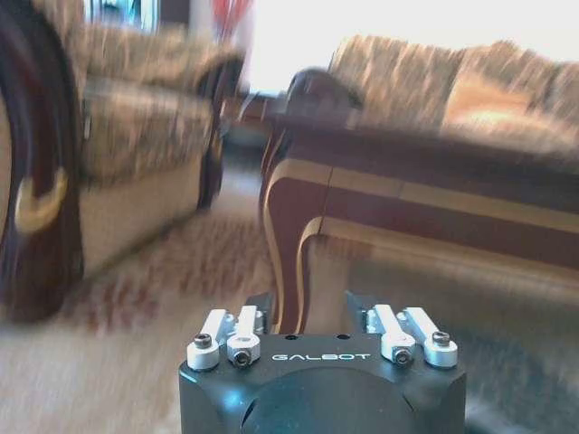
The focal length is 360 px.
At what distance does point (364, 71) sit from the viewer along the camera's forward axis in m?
2.233

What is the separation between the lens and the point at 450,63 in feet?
7.056

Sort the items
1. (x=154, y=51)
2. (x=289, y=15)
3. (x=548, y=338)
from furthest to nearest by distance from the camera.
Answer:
(x=289, y=15) → (x=154, y=51) → (x=548, y=338)

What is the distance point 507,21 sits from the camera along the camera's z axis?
7.452 feet

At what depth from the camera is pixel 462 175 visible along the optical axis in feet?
1.874

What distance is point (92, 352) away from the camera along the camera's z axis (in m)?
0.713

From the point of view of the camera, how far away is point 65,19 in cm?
122.2

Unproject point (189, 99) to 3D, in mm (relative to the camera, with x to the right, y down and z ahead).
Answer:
(-348, -423, 1225)

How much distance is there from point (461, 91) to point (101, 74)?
189.8 cm

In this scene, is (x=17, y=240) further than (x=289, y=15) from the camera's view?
No

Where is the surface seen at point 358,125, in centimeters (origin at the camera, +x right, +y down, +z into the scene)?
(10.6, -15.0, 55.3)

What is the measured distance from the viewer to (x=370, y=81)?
223.2 centimetres

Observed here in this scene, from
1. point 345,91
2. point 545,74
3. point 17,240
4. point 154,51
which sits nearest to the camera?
point 17,240

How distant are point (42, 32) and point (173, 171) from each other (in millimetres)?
591

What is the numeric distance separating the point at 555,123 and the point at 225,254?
2106 mm

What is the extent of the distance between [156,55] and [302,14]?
159.8cm

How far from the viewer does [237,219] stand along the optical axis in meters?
1.512

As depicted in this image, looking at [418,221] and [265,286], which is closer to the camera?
[418,221]

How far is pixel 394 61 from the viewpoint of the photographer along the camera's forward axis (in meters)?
2.192

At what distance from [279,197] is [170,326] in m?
0.415

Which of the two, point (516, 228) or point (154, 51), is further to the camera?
point (154, 51)

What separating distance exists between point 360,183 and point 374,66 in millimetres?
1882

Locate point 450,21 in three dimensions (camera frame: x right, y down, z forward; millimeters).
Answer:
(1061, -1326, 2334)
